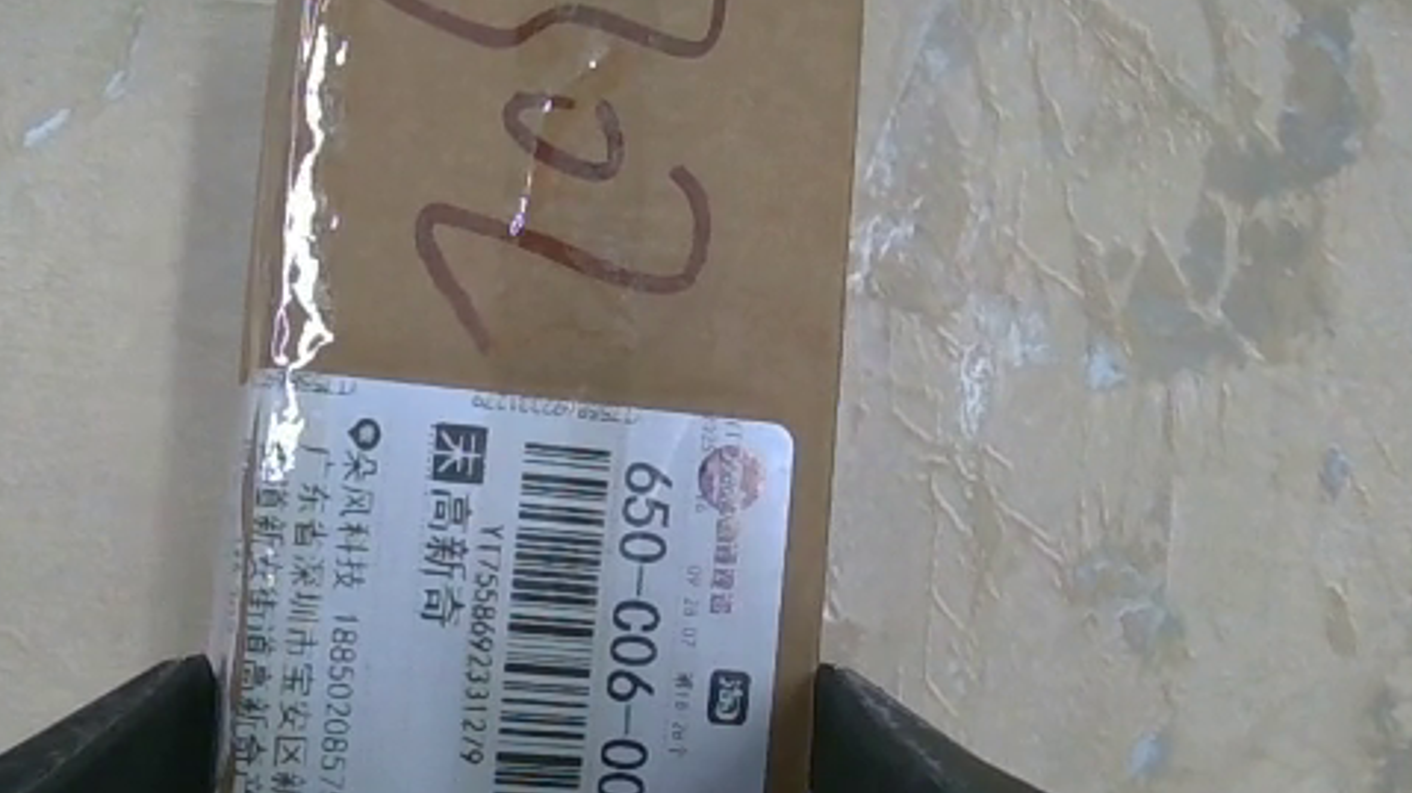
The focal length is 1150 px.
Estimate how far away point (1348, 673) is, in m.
0.230
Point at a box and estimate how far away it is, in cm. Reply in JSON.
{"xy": [558, 193], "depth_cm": 13.8}
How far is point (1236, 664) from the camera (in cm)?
22.7
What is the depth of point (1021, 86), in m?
0.222
